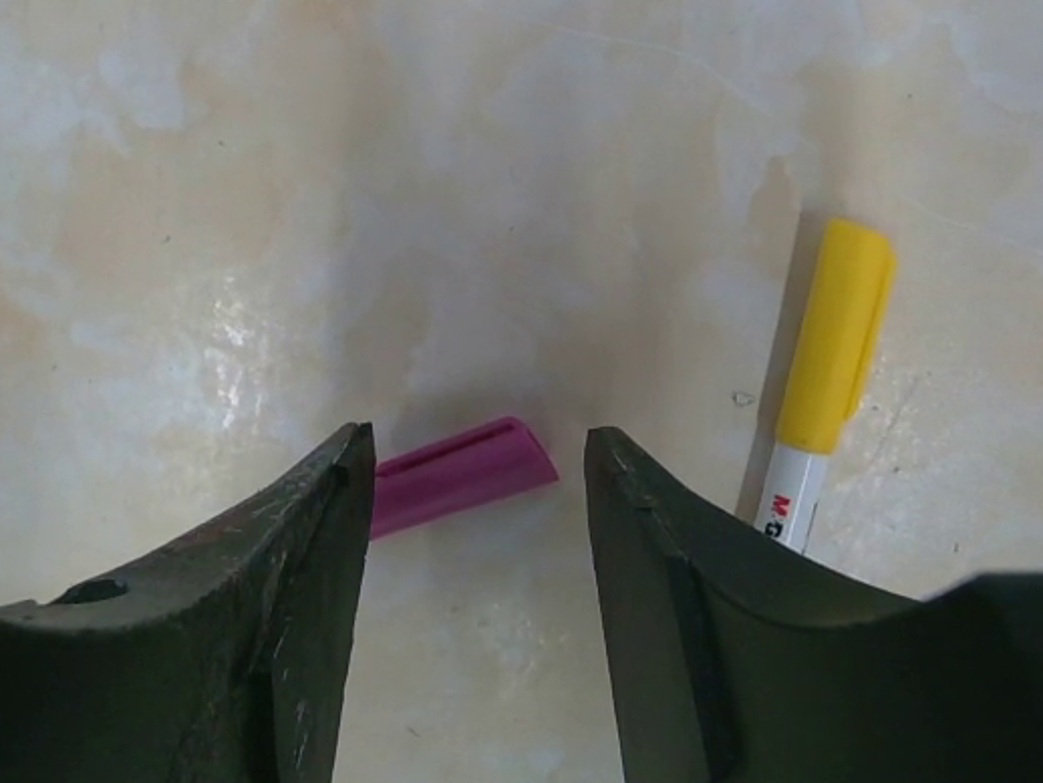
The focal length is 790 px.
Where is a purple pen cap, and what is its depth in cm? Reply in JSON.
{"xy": [494, 461], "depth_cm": 15.2}
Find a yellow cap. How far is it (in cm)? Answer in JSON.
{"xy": [856, 258], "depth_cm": 14.0}
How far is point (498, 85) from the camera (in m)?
0.152
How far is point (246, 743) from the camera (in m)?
0.074
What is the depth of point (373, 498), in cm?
15.6
